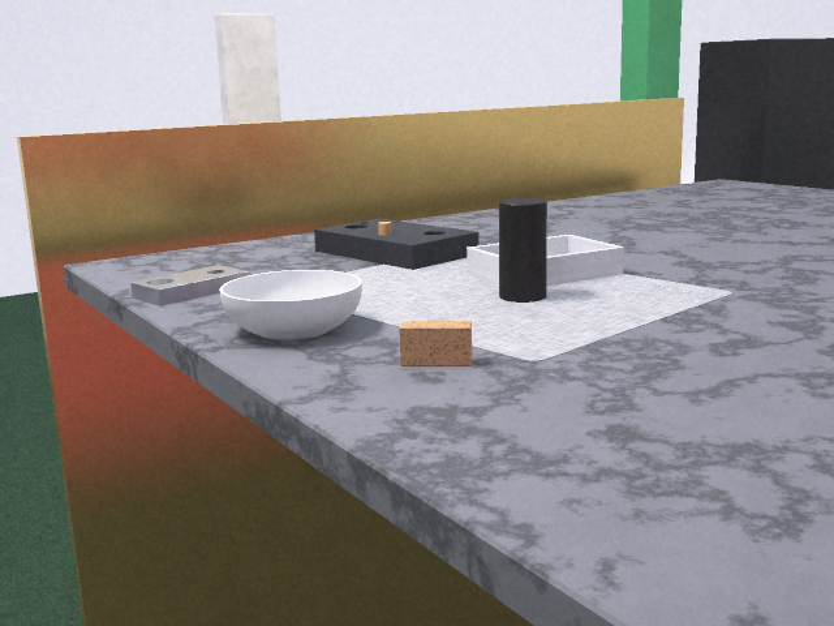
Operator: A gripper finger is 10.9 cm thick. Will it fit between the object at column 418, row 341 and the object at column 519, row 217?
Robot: yes
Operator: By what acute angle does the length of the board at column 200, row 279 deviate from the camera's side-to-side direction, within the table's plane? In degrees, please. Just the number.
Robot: 46
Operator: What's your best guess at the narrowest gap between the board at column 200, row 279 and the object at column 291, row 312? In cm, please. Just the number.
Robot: 11.0
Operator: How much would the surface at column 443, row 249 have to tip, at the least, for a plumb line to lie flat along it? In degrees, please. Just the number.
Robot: 0
